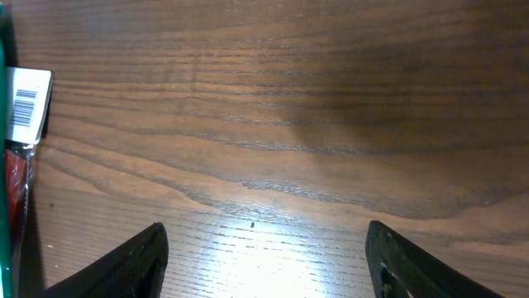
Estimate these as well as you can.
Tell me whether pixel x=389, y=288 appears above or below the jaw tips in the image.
below

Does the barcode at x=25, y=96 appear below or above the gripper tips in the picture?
above

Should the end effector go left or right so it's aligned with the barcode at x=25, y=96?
left

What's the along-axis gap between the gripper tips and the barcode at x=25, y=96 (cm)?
15.5 cm

